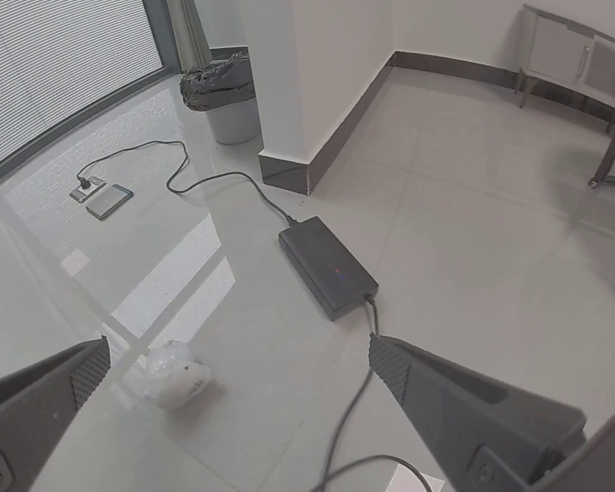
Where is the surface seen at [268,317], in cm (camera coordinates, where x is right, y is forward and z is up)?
(-6.7, 50.1, -13.0)

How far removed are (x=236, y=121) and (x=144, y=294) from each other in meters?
0.60

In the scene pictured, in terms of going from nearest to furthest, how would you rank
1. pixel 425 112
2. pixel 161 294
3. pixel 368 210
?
pixel 161 294
pixel 368 210
pixel 425 112

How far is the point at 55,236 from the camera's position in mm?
607

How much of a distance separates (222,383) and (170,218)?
443mm

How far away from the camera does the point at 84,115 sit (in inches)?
44.66

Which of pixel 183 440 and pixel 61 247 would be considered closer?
pixel 183 440

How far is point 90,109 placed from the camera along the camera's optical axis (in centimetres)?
115.0

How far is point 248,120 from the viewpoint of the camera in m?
0.83

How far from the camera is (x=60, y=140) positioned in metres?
1.04

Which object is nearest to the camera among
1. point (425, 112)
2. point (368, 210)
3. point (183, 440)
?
point (183, 440)

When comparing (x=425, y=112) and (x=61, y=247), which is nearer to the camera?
(x=61, y=247)

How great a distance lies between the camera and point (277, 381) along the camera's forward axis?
43.0 centimetres

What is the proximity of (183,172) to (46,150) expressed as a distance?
102.0 cm

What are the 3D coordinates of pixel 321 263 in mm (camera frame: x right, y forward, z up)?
(26, 519, -32)

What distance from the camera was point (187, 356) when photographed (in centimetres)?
39.3

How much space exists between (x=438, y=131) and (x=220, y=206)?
0.78 m

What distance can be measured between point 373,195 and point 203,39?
64.78 inches

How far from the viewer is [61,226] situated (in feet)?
2.08

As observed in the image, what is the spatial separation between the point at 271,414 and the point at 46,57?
6.069 ft

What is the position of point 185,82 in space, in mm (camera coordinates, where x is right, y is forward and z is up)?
(-359, 699, 503)

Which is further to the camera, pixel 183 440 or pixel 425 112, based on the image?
pixel 425 112

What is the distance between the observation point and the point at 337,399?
0.41 metres
